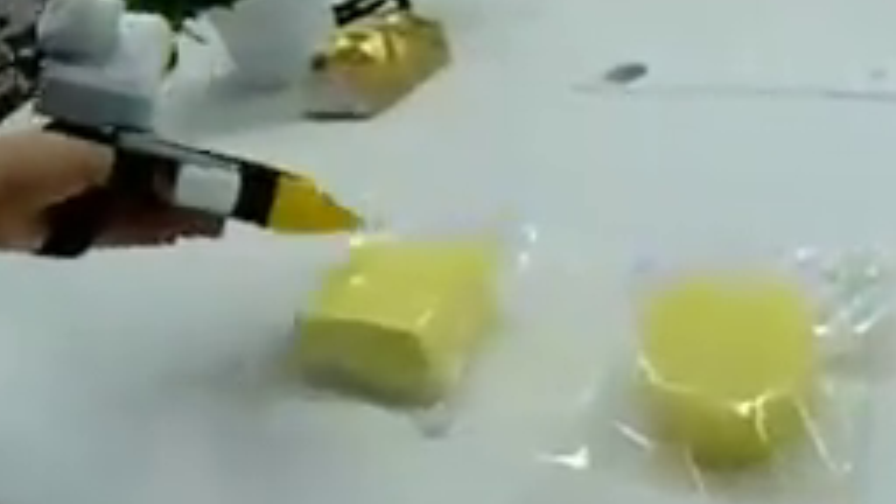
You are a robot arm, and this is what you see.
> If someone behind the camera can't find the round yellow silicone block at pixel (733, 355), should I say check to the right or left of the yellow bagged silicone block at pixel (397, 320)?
right
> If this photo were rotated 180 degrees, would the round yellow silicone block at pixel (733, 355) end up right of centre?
no
